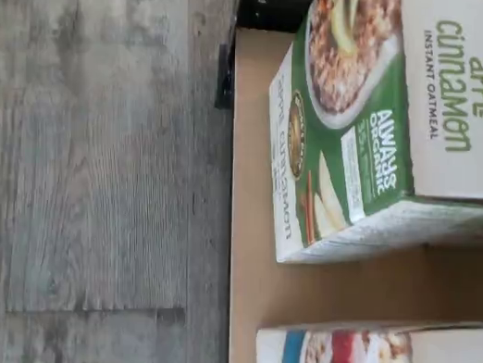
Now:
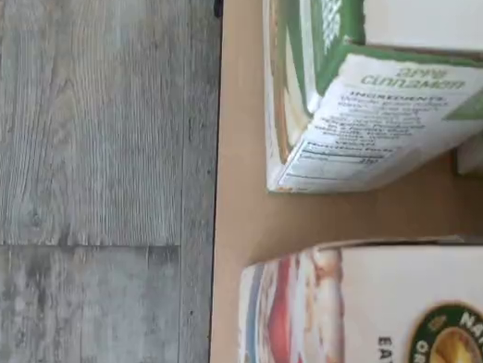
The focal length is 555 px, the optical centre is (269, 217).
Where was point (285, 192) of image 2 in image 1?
[291, 263]
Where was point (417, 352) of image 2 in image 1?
out of view
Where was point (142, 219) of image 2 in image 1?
[152, 284]
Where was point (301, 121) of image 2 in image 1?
[338, 225]
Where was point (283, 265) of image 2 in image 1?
[341, 338]
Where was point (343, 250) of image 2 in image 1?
[411, 334]
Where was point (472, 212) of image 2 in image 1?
[440, 278]
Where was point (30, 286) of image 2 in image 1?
[48, 349]
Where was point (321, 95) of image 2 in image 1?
[367, 216]
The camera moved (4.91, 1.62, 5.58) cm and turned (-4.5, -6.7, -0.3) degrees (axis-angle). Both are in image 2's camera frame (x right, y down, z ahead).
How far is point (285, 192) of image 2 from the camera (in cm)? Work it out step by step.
Same point in image 1: (291, 263)
Lens distortion: small
Corrected for the turn = (291, 263) rotated by (4.5, 6.7, 0.3) degrees = (356, 220)
Shift in x = 356 - 285 = 71 px
Pixels from centre = 356 - 269 = 87 px
Depth = (focal length · move right - pixels from centre · move ahead) / shift = (555 · 4.91 - 87 · 5.58) / 71 = (2725.05 - 485.46) / 71 = 2239.59 / 71 = 31.5 cm
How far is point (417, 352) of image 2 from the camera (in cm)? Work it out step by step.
Same point in image 1: out of view, so can't triangulate
Estimated depth ≈ 11.1 cm
